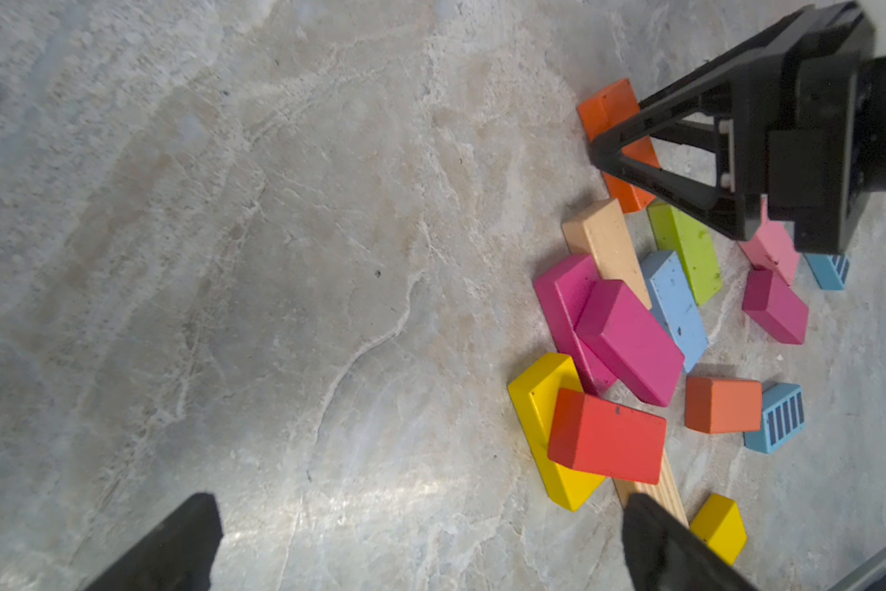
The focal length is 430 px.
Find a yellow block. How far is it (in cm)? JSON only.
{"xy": [549, 377], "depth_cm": 19.1}
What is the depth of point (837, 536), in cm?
36.1
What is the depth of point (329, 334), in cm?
15.9
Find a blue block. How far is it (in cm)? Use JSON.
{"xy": [672, 302], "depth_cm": 23.7}
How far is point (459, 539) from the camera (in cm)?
18.3
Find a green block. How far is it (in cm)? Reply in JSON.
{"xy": [681, 235], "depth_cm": 24.5}
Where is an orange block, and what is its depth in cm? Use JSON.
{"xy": [608, 107], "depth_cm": 21.7}
